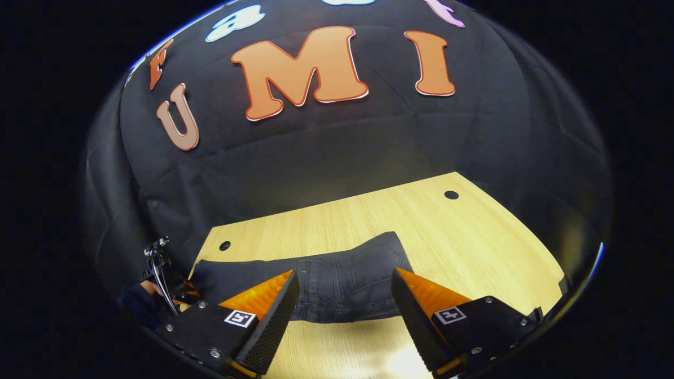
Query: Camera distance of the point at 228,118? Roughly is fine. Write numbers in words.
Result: forty-five centimetres
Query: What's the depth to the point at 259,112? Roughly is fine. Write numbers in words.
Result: forty-five centimetres
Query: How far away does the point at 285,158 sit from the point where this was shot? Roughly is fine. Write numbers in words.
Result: fifty-six centimetres
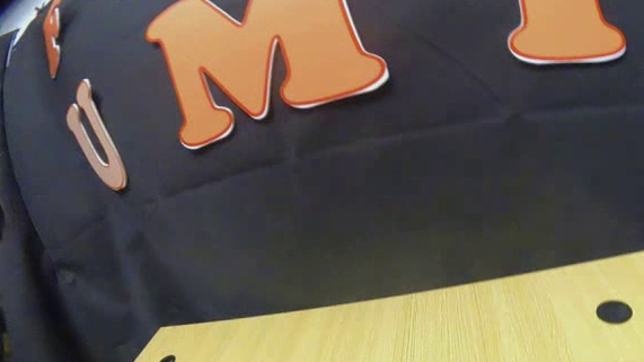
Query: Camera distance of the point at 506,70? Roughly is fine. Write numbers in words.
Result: forty-one centimetres
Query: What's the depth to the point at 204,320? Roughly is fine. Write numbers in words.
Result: eighty-one centimetres
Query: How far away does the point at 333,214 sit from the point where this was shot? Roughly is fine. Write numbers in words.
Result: fifty-eight centimetres
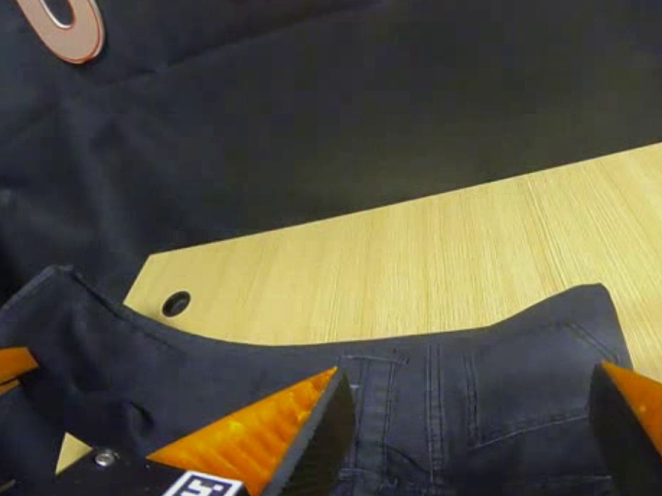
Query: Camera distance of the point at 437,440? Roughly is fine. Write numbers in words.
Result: thirty-five centimetres
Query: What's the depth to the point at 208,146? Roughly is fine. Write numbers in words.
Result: sixty-six centimetres
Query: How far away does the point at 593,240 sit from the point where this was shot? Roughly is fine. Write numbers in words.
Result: forty-six centimetres
